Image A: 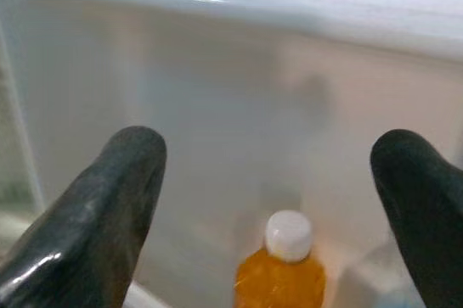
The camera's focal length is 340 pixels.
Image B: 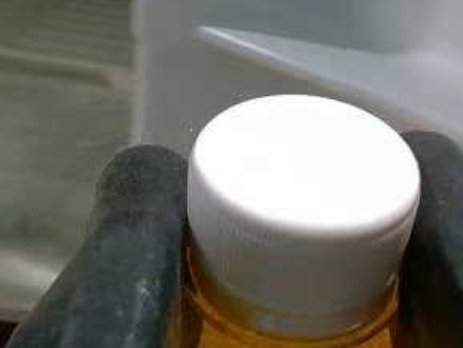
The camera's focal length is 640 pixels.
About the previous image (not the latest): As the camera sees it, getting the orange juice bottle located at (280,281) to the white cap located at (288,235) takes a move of 0 in to the right, 1 in up and 0 in forward.
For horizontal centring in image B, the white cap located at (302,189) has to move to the left.
